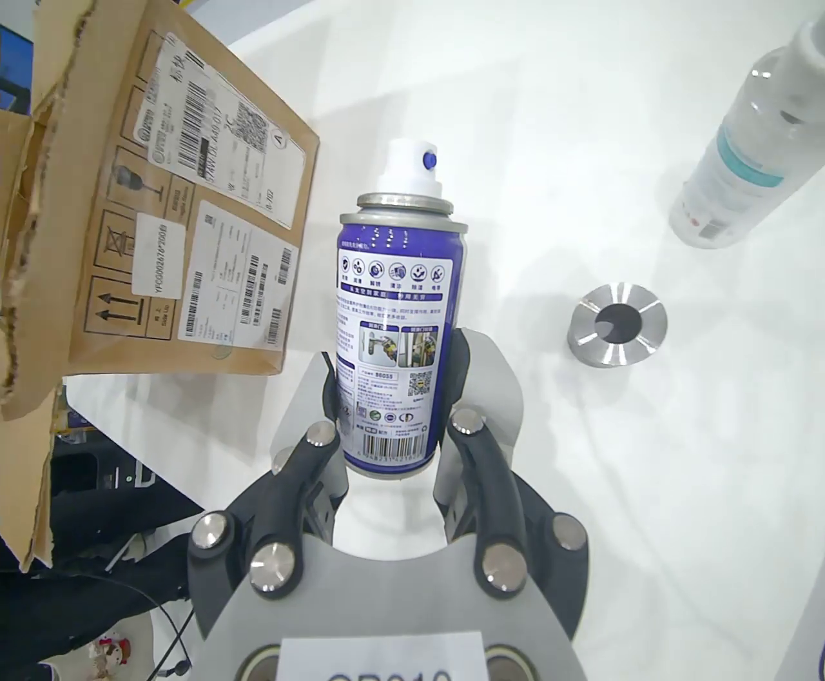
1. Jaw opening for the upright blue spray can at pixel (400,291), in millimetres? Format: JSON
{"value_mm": 38}
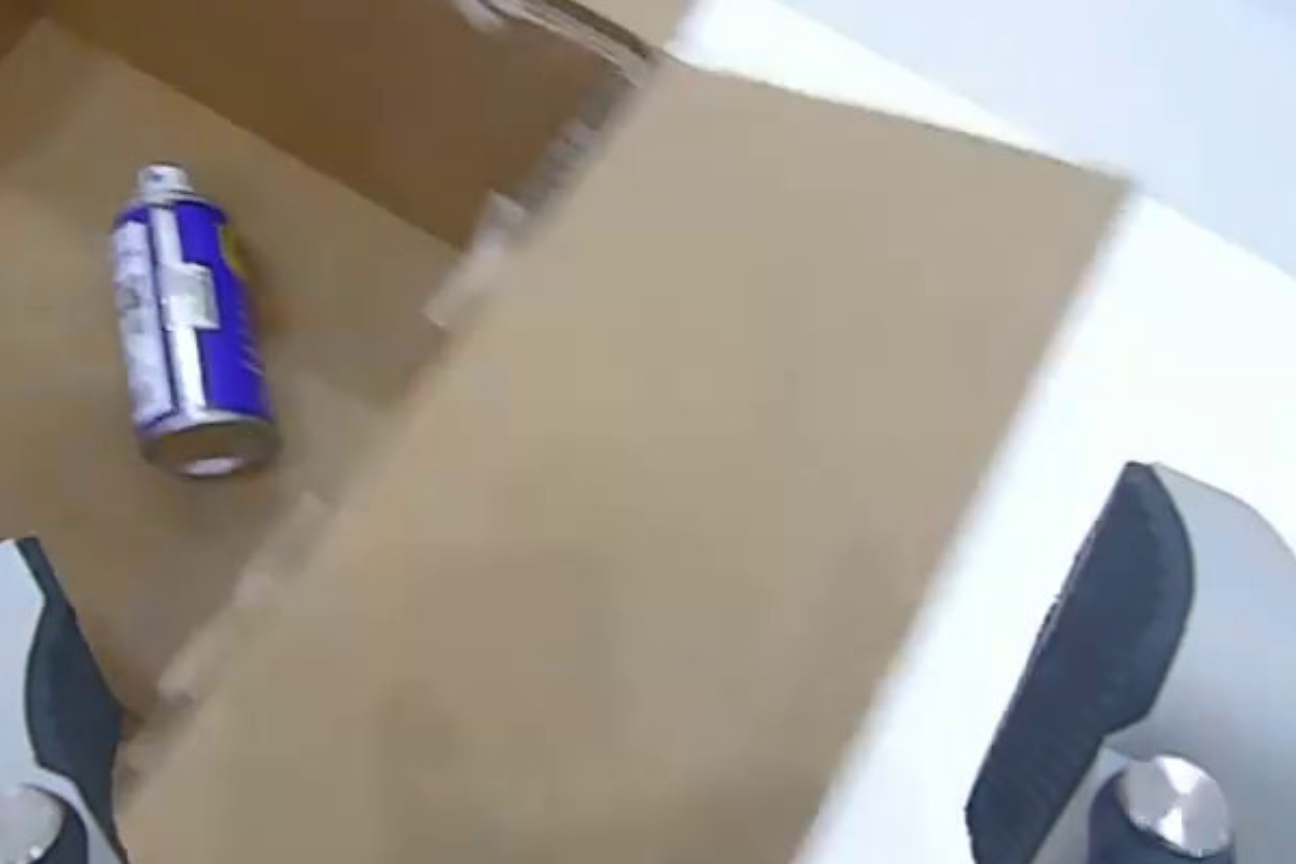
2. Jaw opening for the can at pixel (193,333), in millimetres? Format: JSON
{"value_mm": 44}
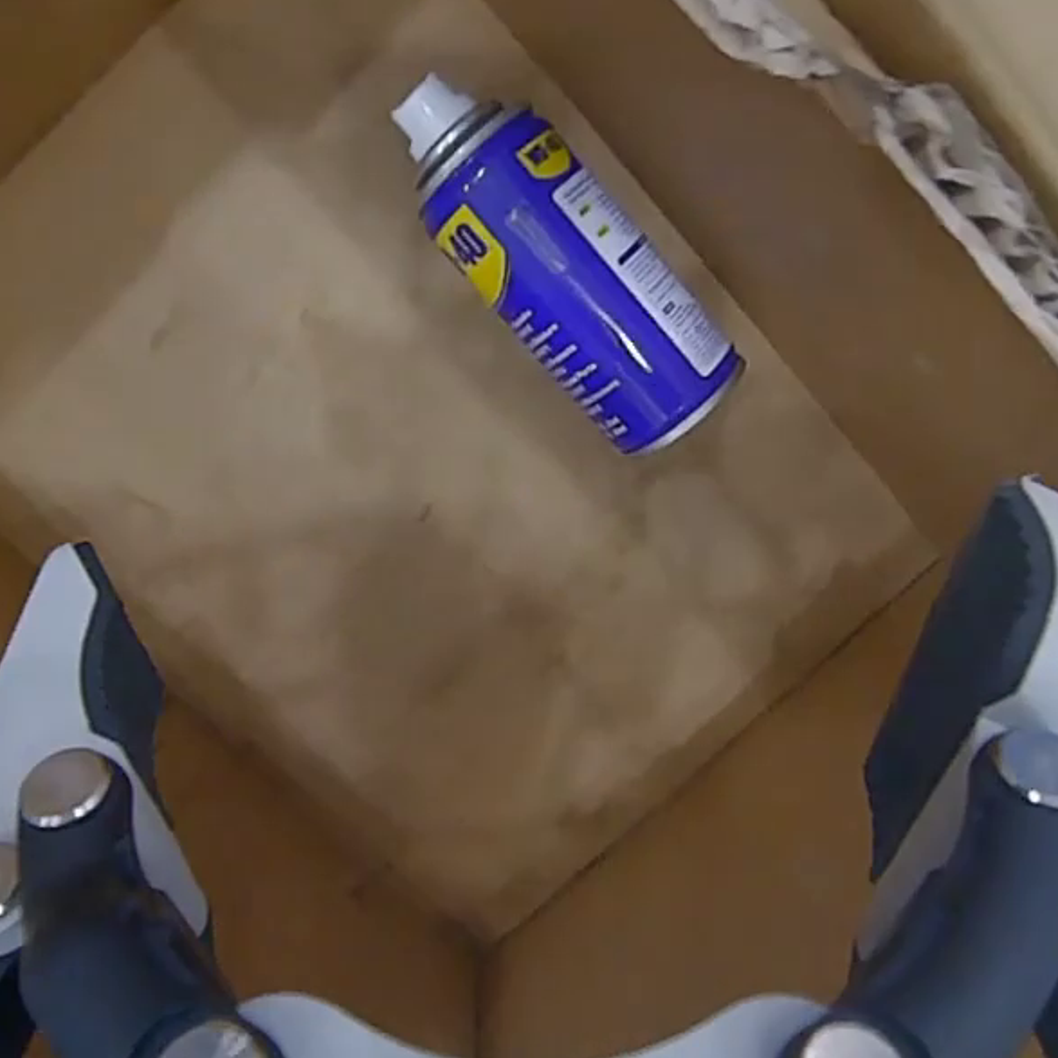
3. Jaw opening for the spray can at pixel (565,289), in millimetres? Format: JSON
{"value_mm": 45}
